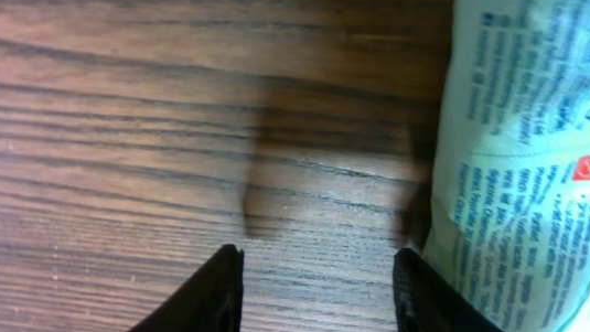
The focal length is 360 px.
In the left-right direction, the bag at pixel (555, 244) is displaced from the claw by 0.04 meters right.
